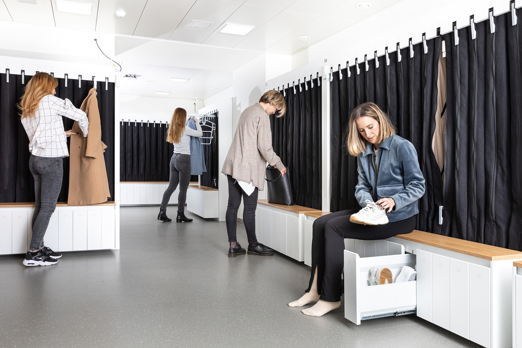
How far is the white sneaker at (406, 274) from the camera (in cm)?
212.5
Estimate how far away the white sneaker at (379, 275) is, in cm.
211.7
